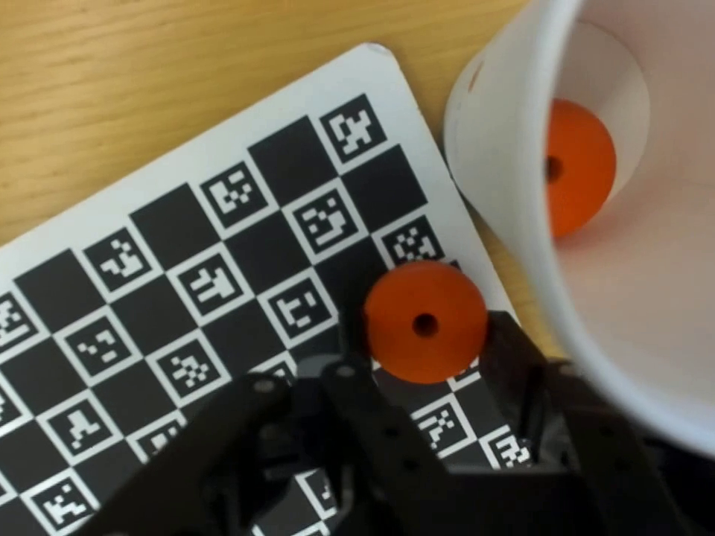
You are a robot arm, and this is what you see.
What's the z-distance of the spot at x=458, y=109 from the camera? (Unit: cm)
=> 14.5
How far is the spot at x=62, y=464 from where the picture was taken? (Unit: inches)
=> 6.7
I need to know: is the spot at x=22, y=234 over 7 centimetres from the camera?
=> yes
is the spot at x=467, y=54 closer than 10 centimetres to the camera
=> no
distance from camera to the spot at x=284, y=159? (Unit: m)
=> 0.160
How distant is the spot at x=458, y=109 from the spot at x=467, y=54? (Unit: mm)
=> 30
